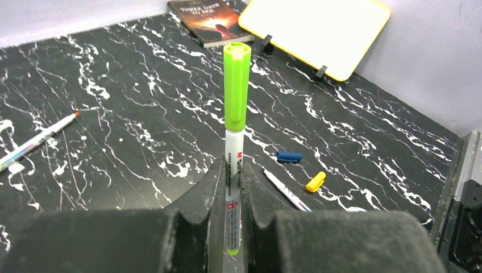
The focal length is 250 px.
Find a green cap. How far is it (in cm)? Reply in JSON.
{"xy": [236, 49], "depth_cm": 10.9}
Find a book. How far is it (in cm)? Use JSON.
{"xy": [208, 17], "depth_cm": 62.2}
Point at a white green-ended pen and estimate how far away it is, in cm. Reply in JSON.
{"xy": [34, 141], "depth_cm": 31.1}
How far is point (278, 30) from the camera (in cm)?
58.1
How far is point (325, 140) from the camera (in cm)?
44.2
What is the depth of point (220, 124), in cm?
41.3
